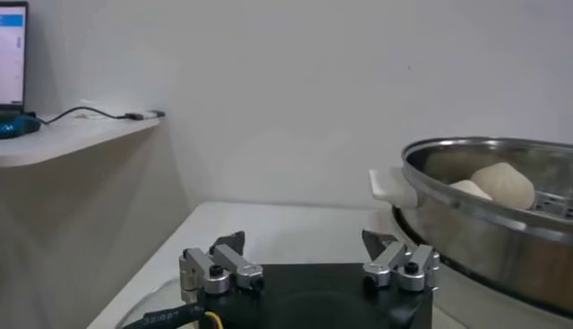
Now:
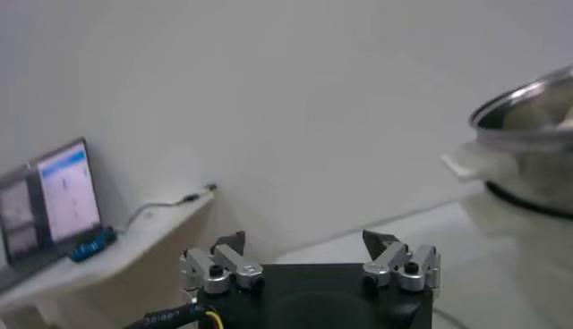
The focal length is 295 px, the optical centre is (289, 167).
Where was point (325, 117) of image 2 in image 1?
[292, 92]
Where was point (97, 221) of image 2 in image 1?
[19, 101]
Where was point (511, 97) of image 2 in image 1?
[440, 143]
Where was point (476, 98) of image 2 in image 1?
[424, 130]
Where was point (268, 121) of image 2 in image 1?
[238, 72]
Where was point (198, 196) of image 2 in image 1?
[142, 118]
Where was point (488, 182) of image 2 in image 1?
[393, 205]
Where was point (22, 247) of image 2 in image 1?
out of view
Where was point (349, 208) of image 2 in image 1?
[282, 182]
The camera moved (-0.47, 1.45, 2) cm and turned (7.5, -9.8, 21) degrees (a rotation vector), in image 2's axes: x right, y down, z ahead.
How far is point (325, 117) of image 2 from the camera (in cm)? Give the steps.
Match in image 1: (292, 92)
Lens distortion: small
Corrected for the turn = (292, 92) rotated by (-7.5, 9.8, -21) degrees = (321, 126)
Parallax in y = 126 - 117 = 9 px, too small to triangulate
Depth ≈ 63.1 cm
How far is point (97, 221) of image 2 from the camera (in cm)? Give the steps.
Match in image 1: (19, 101)
Lens distortion: small
Corrected for the turn = (19, 101) rotated by (-7.5, 9.8, -21) degrees = (101, 225)
Parallax in x = 101 - 97 = 4 px, too small to triangulate
Depth ≈ 76.3 cm
